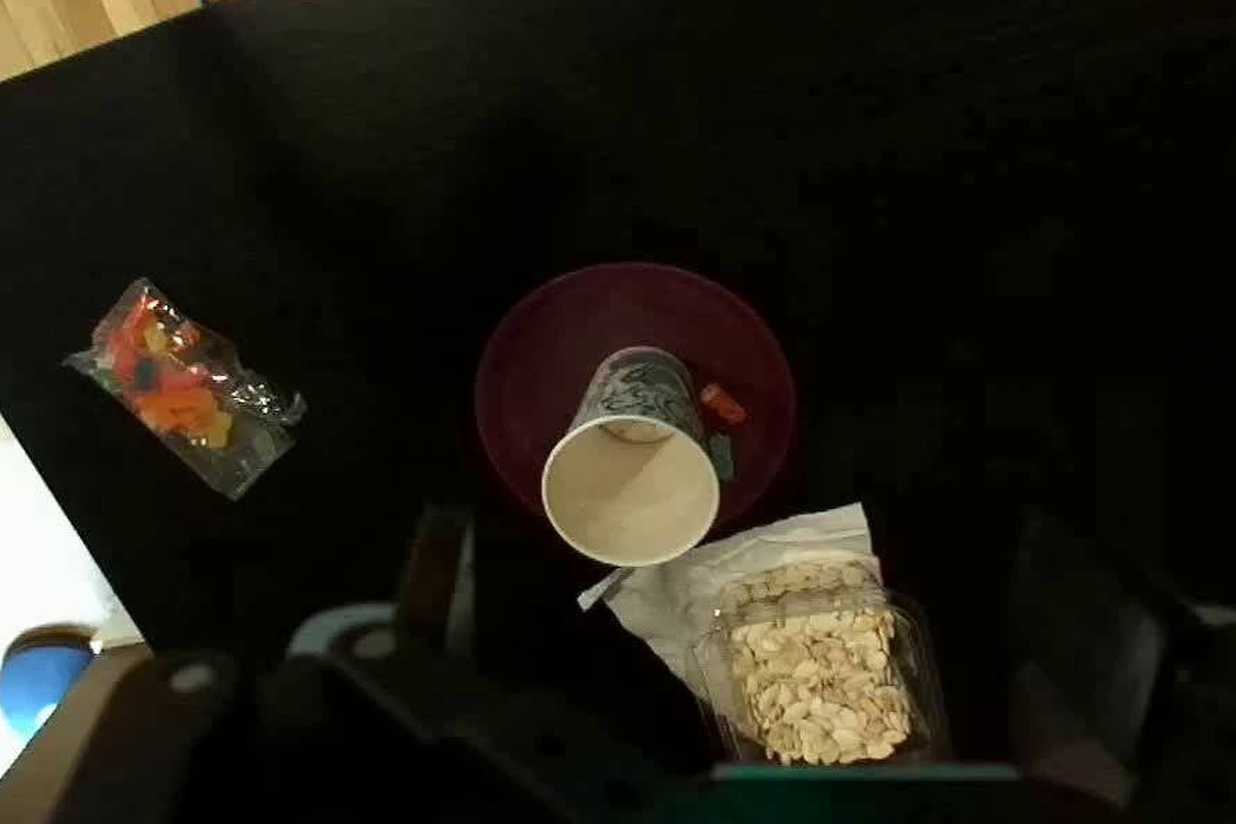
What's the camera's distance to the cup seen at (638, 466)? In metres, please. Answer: 0.591 m.
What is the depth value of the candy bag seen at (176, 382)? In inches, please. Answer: 24.6 in.
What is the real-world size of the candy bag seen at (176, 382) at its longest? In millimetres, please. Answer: 134 mm.
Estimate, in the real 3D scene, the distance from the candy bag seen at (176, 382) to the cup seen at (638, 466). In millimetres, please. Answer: 288 mm.
